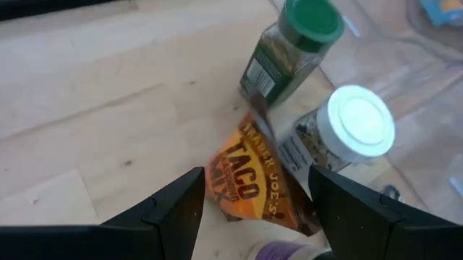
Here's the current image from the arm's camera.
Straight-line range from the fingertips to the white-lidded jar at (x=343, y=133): 0.06 m.
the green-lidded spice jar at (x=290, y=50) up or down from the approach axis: Up.
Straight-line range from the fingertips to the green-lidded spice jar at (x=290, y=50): 0.10 m.
